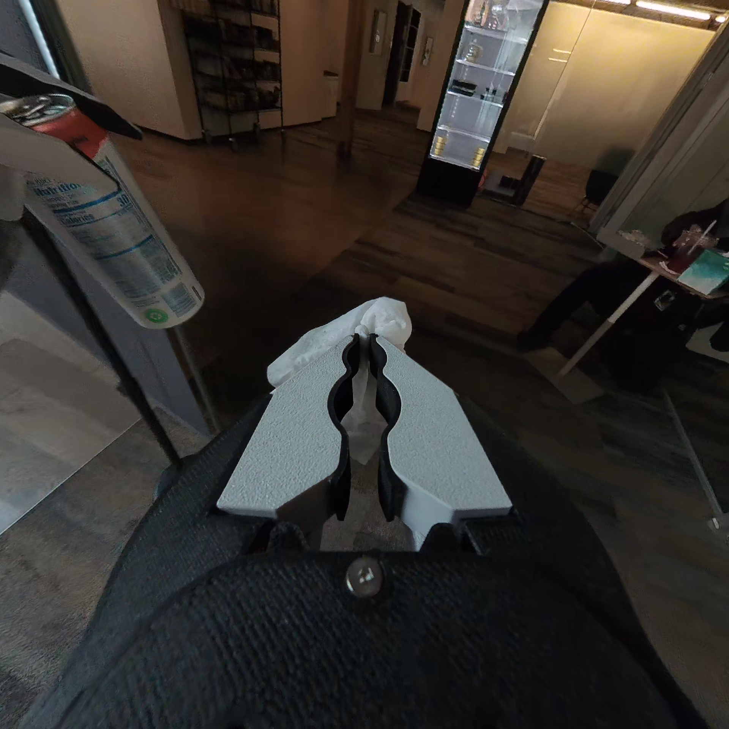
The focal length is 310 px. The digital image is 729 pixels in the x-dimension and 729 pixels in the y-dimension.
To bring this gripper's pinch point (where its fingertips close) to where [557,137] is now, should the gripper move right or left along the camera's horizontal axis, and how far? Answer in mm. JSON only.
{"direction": "right", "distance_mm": 2453}

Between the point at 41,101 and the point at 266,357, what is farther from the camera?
the point at 266,357

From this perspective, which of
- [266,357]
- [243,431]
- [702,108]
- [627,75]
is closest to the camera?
[243,431]

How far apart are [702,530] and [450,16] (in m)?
6.429

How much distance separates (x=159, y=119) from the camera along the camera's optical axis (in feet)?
12.630

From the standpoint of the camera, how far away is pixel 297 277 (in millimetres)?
2240

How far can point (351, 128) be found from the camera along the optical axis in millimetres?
4603

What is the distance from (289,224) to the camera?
2.829 m

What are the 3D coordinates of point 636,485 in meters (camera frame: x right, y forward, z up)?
(1.311, 1.474, -0.583)

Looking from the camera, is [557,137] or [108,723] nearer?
[108,723]

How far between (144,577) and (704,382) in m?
3.212

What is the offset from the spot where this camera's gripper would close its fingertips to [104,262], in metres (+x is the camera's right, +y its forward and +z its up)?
(-0.186, 0.066, 0.059)

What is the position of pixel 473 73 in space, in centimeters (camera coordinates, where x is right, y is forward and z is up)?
(116.9, 328.7, 312.4)

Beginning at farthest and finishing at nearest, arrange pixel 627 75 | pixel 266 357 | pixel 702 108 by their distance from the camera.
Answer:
pixel 627 75 → pixel 702 108 → pixel 266 357

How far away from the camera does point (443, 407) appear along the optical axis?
0.090 meters

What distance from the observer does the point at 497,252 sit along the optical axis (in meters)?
3.204

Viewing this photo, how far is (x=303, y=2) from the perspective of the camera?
15.622ft

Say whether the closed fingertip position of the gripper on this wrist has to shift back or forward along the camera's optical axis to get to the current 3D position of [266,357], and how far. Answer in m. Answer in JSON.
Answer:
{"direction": "forward", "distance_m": 1.497}

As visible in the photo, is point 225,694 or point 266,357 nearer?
point 225,694

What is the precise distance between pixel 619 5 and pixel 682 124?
136.8cm

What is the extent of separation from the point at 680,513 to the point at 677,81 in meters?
4.584

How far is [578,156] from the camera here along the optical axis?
12.886ft

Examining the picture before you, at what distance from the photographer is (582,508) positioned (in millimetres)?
1343

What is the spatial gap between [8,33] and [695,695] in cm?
214.5

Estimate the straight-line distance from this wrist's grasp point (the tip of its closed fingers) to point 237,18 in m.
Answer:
5.370

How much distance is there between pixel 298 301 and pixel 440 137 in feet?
10.511

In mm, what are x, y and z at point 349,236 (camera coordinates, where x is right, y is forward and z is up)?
(-144, 2870, 1203)
